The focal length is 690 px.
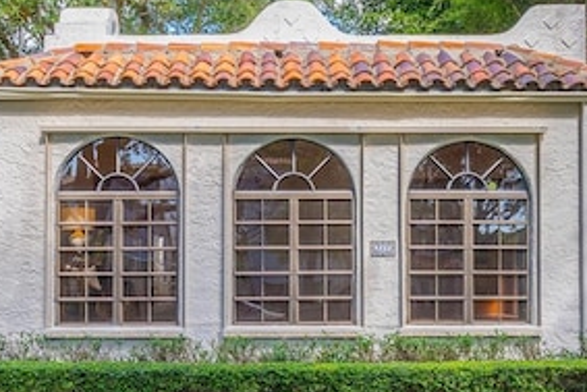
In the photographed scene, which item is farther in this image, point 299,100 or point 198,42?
point 198,42

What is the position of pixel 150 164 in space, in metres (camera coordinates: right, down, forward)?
(-1.94, -0.41, 9.43)

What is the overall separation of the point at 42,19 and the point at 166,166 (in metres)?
13.3

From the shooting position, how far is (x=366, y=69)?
9.34 metres

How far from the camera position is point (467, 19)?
1628 cm

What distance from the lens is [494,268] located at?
30.4 ft

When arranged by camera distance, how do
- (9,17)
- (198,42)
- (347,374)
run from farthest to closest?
(9,17) > (198,42) > (347,374)

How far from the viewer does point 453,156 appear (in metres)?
9.42

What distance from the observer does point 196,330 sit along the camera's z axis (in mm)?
9068

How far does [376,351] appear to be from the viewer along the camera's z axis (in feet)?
29.4

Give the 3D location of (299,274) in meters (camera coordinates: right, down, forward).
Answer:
(0.09, 1.07, 9.27)

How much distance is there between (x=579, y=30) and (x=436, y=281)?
4764 mm

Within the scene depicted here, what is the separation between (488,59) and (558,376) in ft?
15.3

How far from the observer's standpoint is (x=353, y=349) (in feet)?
28.9

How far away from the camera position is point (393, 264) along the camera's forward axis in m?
9.17

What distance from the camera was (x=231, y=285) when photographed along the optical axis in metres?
9.16

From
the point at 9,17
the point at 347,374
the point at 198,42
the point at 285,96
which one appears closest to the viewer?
the point at 347,374

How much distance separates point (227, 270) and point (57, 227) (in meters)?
2.35

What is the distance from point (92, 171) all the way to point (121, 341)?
232 cm

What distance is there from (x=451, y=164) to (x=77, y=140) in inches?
198

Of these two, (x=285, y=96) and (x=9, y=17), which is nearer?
(x=285, y=96)

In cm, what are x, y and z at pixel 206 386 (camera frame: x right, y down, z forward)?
(-99, 218, 774)

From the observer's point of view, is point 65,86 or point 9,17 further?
point 9,17
